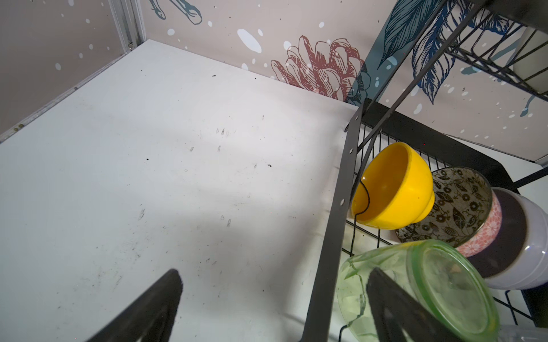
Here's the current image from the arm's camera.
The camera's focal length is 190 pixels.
Would moving the gripper 4 cm in its pointing direction leave it still before the pink-patterned bowl at pixel (484, 236)?
=> Yes.
Would moving the gripper 20 cm in its pointing direction leave it still before the yellow bowl at pixel (413, 197)?
=> No.
The yellow bowl at pixel (413, 197) is on the left or the right of the end effector?
=> Right.
Would you say the pink-patterned bowl at pixel (484, 236) is left or right of the gripper?
=> Right.
